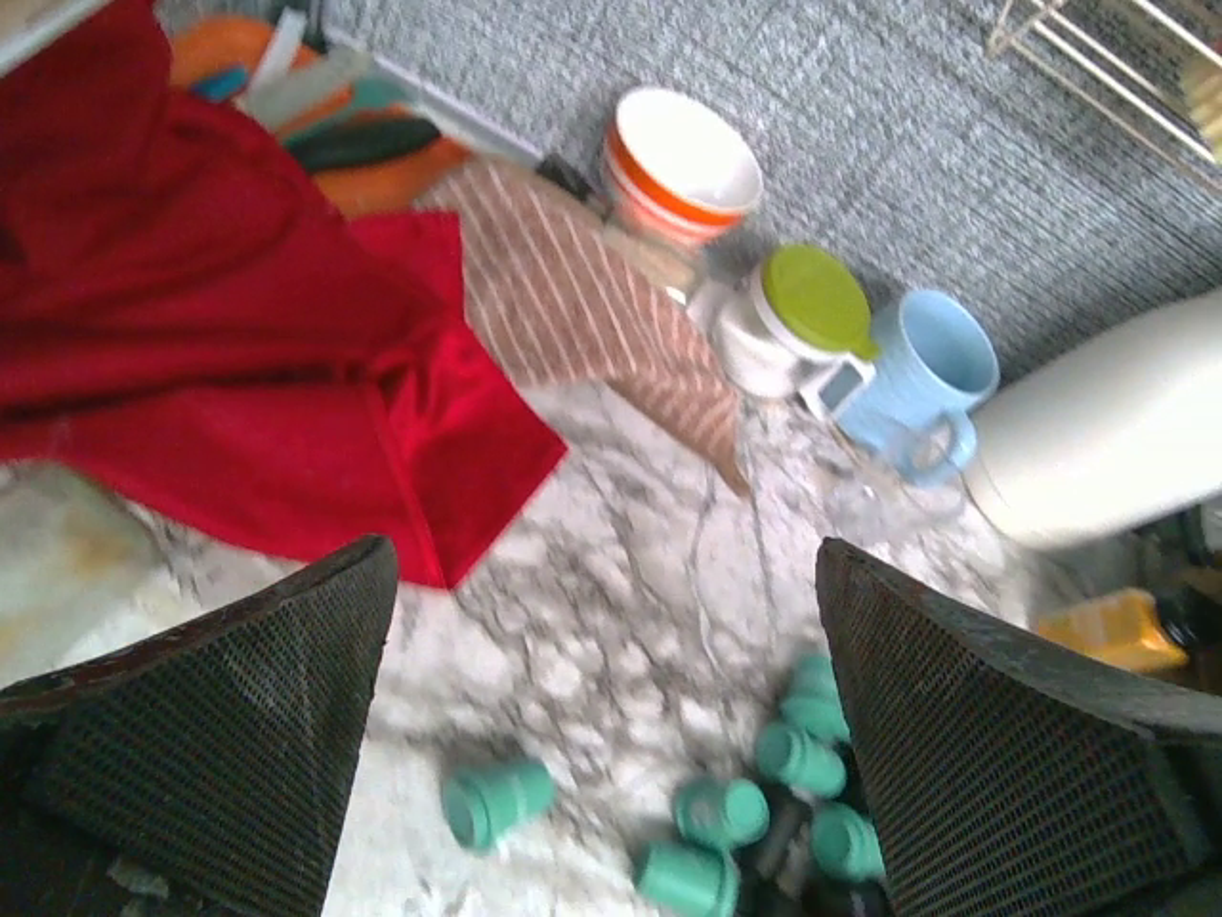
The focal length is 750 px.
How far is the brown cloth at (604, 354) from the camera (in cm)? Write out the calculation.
Physical span ~ 22.8 cm
Edges: (446, 178), (691, 450)
Apparent span = sqrt((691 - 446)**2 + (450 - 178)**2) = 366 px
Depth = focal length * physical span / apparent span = 750 * 22.8 / 366 = 46.7 cm
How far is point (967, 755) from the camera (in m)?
0.085
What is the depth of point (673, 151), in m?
0.534
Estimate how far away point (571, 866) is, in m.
0.350
